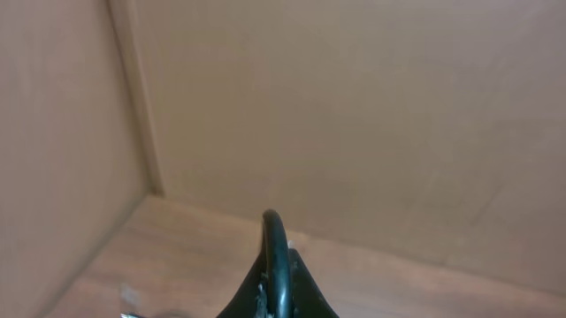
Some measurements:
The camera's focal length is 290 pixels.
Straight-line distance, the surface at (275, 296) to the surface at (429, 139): 57.1 centimeters.
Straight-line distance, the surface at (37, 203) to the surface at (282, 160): 50.2 centimeters.
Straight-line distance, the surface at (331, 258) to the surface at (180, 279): 37.7 centimeters.
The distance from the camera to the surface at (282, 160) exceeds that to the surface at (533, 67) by 24.3 centimeters.
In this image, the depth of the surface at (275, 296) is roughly 6.9 centimeters.
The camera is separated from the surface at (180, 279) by 67.7 centimeters.
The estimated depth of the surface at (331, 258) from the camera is 75.5 centimeters.
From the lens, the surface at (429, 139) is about 55.8 centimeters away.
